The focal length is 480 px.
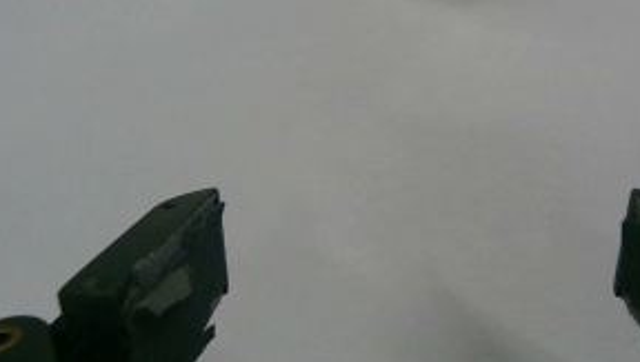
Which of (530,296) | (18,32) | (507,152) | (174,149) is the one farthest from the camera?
(18,32)

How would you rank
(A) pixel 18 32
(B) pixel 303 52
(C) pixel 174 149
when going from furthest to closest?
(A) pixel 18 32 → (B) pixel 303 52 → (C) pixel 174 149

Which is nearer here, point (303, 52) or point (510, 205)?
point (510, 205)

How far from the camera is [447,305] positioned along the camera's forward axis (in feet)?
0.459

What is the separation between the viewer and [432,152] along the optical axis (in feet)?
0.566

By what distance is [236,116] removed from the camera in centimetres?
19.9

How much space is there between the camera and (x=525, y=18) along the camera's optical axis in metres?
0.205

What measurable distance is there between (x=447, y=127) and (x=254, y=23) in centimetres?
10.9

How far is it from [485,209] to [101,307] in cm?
12.2

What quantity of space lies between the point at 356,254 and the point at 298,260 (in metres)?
0.019

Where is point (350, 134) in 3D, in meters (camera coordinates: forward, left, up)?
(0.184, -0.012, 0.018)

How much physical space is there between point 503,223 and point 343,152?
2.47 inches

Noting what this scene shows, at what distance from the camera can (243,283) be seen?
15.6 centimetres

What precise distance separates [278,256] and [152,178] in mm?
62

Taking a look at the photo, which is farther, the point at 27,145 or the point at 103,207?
the point at 27,145

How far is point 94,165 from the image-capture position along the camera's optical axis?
0.644ft

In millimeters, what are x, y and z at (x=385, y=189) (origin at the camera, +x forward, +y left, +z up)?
(167, -23, -3)

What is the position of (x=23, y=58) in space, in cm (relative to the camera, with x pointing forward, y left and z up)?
(24.3, 13.7, 5.7)

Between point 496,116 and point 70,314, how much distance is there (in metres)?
0.154

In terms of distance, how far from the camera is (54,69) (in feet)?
0.771

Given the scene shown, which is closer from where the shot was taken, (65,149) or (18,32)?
(65,149)

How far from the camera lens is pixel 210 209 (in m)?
0.092

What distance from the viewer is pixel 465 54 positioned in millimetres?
198
